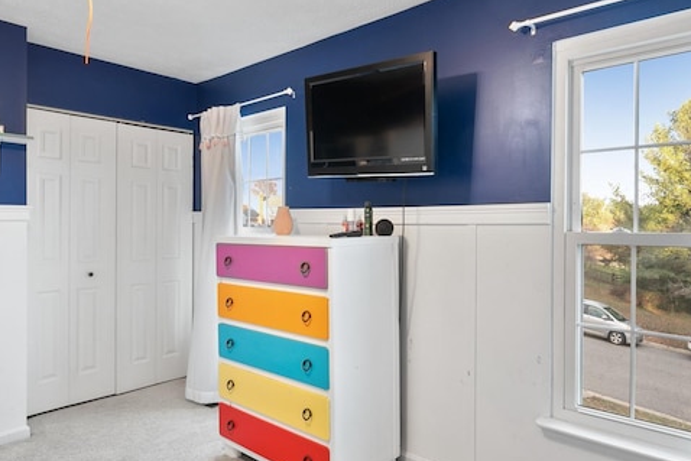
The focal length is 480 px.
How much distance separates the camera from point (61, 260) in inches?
129

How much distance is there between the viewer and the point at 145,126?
3625mm

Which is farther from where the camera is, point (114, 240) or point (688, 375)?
point (114, 240)

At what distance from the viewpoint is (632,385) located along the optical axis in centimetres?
184

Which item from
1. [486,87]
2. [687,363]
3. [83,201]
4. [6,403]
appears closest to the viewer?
[687,363]

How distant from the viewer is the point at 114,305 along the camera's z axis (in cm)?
352

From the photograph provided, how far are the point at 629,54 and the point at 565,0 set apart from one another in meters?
0.35

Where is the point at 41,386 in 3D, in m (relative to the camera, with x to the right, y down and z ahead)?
(-1.96, 1.00, 3.20)

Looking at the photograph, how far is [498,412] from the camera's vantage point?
2140mm

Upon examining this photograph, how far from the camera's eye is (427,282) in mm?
2389

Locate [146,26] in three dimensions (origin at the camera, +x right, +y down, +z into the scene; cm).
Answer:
(-114, -118, 279)

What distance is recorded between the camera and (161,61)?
3403mm

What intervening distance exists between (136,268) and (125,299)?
9.4 inches

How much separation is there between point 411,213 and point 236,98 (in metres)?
1.85

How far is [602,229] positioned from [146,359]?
10.7 ft

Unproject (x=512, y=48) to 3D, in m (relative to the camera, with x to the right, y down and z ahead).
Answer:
(0.75, -0.82, 2.09)

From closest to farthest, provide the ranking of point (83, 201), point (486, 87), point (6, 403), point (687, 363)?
point (687, 363) → point (486, 87) → point (6, 403) → point (83, 201)

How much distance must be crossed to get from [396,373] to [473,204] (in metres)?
0.94

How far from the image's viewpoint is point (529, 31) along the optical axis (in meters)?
2.03

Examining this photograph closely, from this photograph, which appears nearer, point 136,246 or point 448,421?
point 448,421

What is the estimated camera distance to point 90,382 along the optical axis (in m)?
3.41

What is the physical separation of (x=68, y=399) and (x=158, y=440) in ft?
3.09

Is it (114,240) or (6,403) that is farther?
(114,240)
